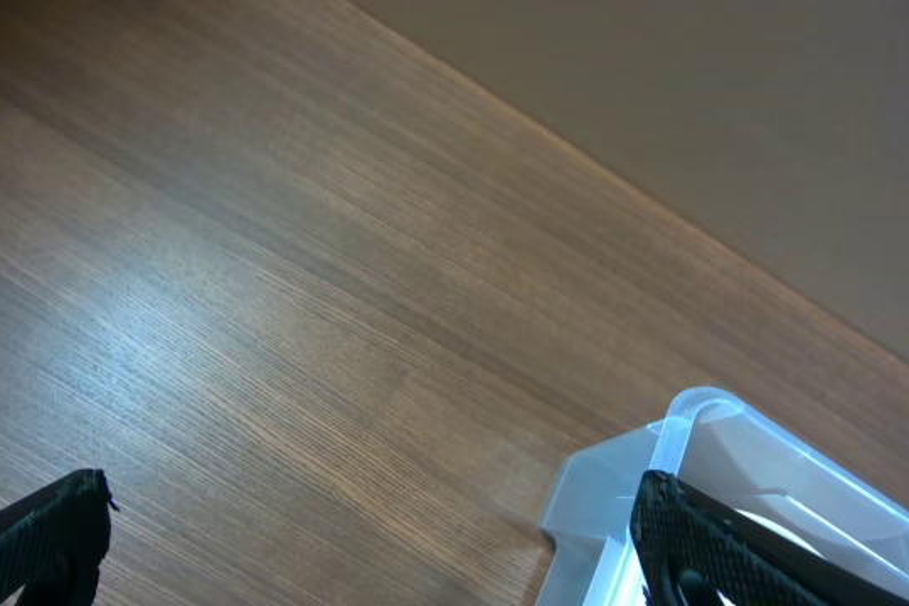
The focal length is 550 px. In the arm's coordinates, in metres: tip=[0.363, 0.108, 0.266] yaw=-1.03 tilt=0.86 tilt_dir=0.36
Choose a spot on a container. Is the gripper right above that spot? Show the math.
Container: pixel (716, 443)
Spot straight below the gripper: (284, 515)
Offset right in the picture ≈ 0.230 m
Offset up in the picture ≈ 0.038 m
Picture right, in the arm's axes = (cos(yaw), sin(yaw)) = (cos(-1.03), sin(-1.03)) = (0.515, -0.857)
Picture up, in the arm's axes = (-sin(yaw), cos(yaw)) = (0.857, 0.515)
Move = offset right × picture right + offset up × picture up = 0.230 × (0.515, -0.857) + 0.038 × (0.857, 0.515) = (0.151, -0.178) m
Target = tip + move = (0.363, 0.108) + (0.151, -0.178) = (0.514, -0.070) m
Distance to move = √(0.151² + (-0.178)²) = 0.233 m
Lined up (within 0.02 m)? 0.233 ≥ 0.02, so no
